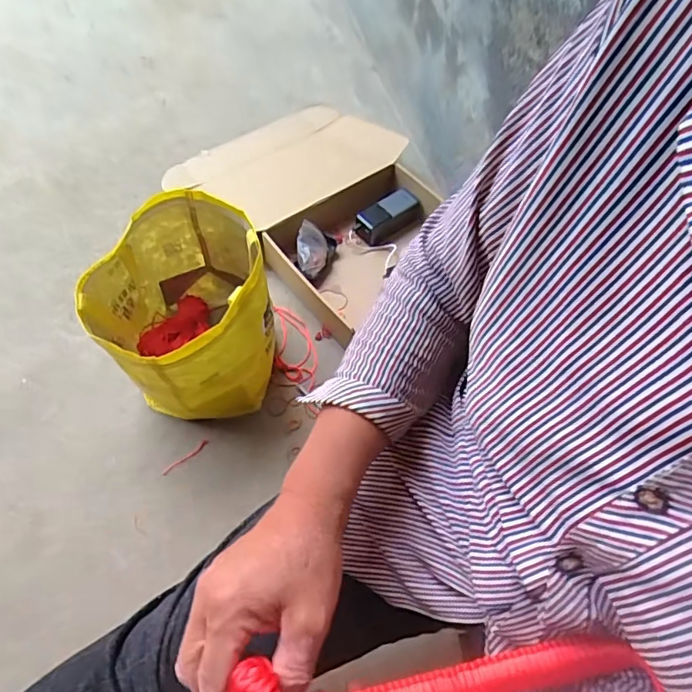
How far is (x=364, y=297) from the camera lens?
0.947m

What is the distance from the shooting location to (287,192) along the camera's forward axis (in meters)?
1.171

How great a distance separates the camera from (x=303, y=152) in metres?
1.131

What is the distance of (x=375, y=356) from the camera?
38.8cm

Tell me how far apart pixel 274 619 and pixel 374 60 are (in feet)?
3.904

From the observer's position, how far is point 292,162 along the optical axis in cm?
112.4

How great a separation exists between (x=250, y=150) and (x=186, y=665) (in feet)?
3.150

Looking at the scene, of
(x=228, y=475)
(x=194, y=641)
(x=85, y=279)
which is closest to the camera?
(x=194, y=641)

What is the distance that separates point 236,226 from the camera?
73.7cm

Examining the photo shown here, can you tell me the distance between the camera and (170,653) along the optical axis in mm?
457

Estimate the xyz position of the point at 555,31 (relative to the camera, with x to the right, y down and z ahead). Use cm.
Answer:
(27.1, -40.5, 67.8)

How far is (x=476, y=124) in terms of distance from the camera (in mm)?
901

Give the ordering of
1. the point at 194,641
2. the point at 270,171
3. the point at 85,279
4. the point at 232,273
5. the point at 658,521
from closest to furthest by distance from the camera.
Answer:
the point at 658,521 < the point at 194,641 < the point at 85,279 < the point at 232,273 < the point at 270,171

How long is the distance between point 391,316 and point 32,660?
0.655 metres

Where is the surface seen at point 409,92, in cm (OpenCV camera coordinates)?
(13.4, -53.4, 110.4)

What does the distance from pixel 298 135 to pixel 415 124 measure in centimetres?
25.0

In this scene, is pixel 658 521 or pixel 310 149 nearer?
pixel 658 521

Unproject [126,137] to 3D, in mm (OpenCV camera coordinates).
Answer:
(-468, -445, 1121)

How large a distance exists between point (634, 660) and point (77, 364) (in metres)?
0.851

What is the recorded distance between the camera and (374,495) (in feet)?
1.392

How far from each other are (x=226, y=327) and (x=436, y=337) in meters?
0.343

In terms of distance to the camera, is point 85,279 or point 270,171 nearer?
point 85,279

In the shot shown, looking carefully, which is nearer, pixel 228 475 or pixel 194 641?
pixel 194 641
